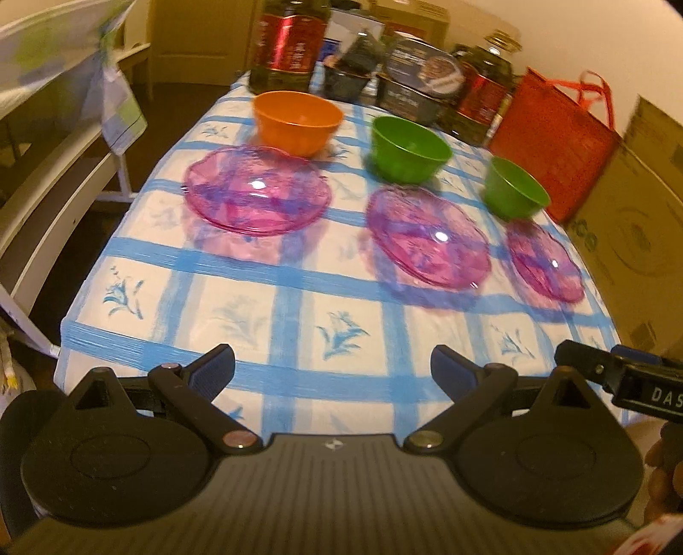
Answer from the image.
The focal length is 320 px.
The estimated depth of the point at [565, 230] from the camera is 24.9 inches.
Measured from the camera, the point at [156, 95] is 61.7 inches away.
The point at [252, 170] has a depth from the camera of 17.4 inches.
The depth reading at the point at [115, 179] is 35.6 inches.
